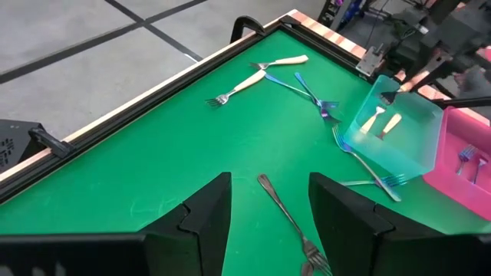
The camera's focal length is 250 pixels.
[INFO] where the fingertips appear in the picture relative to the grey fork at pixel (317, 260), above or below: above
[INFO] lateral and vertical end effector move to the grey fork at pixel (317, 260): 10.4 centimetres right, 26.9 centimetres down
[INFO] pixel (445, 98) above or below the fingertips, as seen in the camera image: above
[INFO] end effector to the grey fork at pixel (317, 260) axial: 21.9 centimetres
